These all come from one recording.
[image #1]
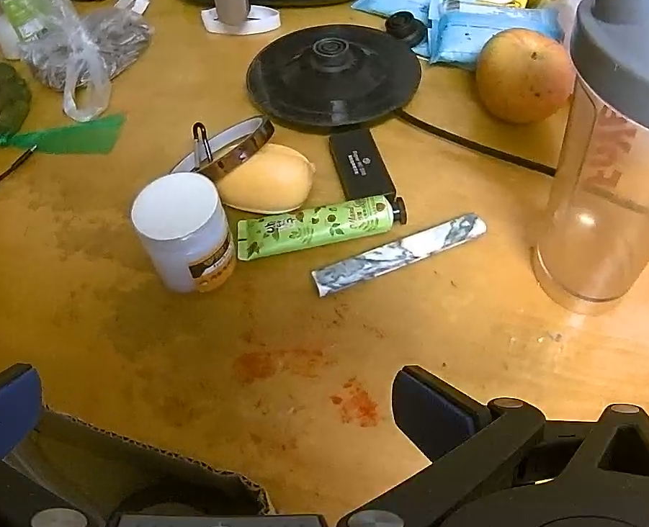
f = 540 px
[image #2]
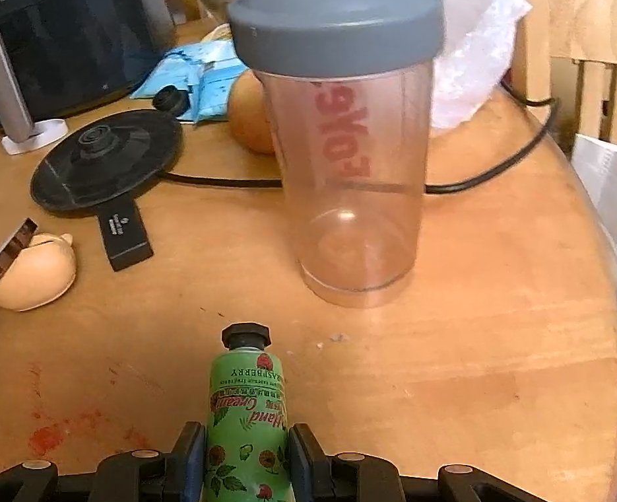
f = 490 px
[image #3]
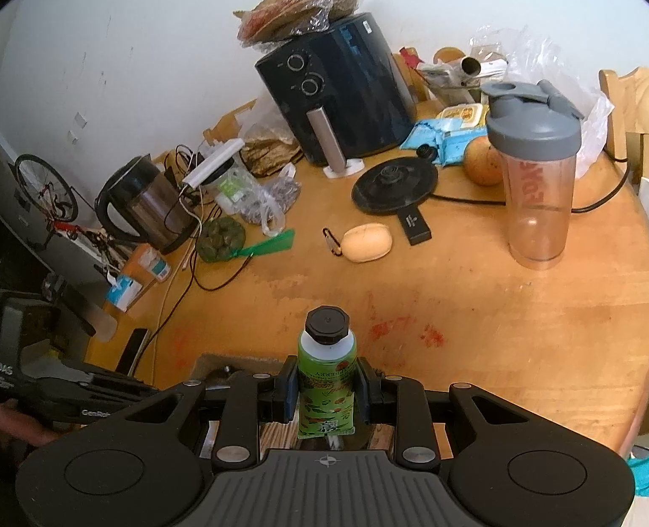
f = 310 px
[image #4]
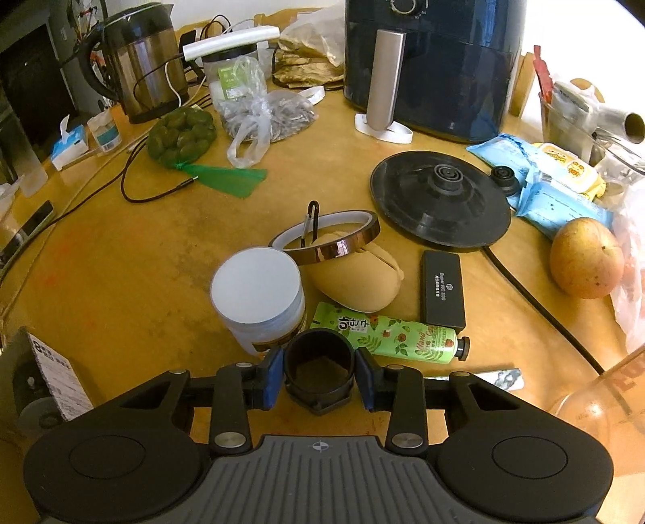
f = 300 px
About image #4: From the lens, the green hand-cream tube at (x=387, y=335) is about 19.1cm away.
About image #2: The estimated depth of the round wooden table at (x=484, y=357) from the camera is 25.7cm.
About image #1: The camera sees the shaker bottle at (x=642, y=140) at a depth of 19.2cm.
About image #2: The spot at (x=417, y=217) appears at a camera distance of 26.9cm.
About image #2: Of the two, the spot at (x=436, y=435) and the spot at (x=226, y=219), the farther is the spot at (x=226, y=219).
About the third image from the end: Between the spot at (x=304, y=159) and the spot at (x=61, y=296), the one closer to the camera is the spot at (x=304, y=159).
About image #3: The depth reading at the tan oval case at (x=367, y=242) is 40.9cm.
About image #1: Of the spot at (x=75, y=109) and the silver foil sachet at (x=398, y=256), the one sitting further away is the spot at (x=75, y=109).
